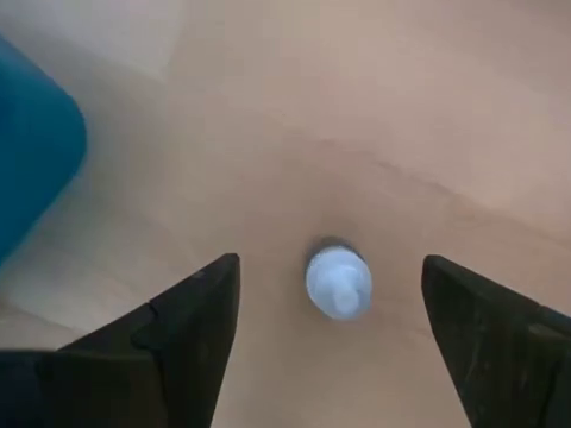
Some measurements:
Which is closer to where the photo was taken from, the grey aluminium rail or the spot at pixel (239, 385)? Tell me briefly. I can't find the grey aluminium rail in this picture.
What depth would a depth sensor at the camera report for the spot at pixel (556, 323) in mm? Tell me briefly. The spot at pixel (556, 323) sits about 63 millimeters away.
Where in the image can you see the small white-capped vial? (338, 282)
